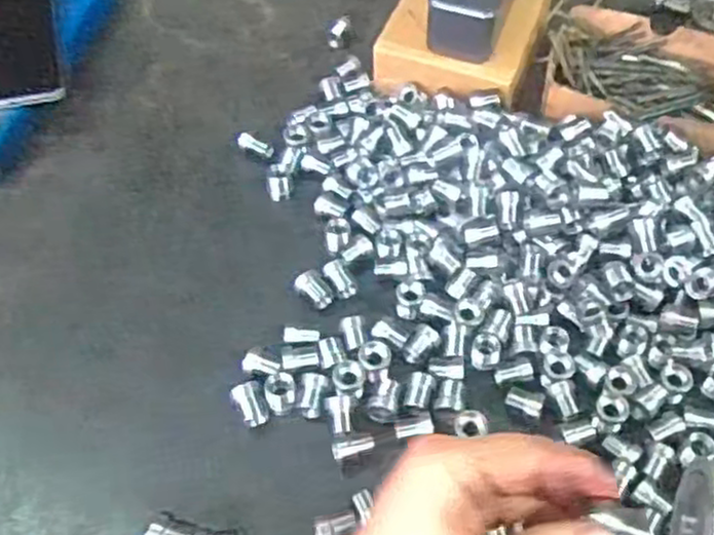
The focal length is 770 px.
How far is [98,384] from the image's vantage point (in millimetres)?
519

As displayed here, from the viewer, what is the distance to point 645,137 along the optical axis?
1.899ft

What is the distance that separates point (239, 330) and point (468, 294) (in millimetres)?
161

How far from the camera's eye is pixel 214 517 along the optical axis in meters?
0.45

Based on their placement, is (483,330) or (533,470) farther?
(483,330)

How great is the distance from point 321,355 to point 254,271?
0.10m

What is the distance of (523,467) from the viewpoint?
0.920 feet

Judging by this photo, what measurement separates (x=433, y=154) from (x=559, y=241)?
0.391 ft

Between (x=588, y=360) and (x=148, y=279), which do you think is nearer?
(x=588, y=360)

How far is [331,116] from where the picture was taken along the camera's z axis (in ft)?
2.10

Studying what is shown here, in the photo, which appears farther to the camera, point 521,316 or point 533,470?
point 521,316

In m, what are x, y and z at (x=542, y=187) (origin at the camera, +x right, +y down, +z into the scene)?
(0.131, -0.056, 0.529)

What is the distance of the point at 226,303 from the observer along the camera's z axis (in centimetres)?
56.1

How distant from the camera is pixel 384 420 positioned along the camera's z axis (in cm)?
48.1

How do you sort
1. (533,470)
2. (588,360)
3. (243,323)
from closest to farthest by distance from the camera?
(533,470)
(588,360)
(243,323)

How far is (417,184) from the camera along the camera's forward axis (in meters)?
0.58

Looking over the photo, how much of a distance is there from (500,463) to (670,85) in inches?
18.89

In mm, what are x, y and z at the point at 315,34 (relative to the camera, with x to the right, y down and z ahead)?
(-36, -219, 738)

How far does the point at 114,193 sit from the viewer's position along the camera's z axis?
606mm

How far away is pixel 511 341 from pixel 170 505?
23.4cm

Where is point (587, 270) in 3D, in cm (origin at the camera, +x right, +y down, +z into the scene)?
(16.2, 0.2, 52.4)

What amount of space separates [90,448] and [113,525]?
59mm

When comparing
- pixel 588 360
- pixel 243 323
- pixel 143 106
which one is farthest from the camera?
pixel 143 106
